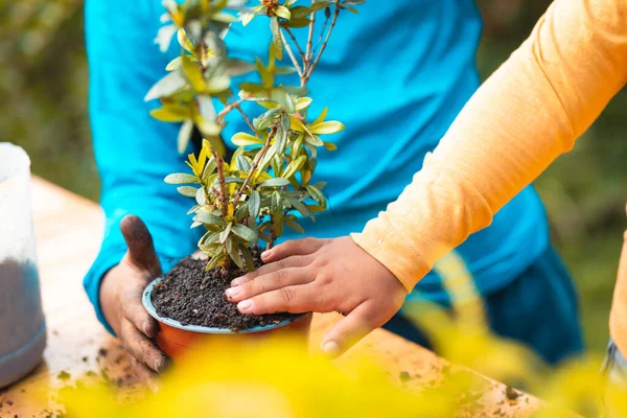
sensor-to-pot rim at 200,327 distance:
702 millimetres
the pot rim at 200,327 long side:
125 millimetres
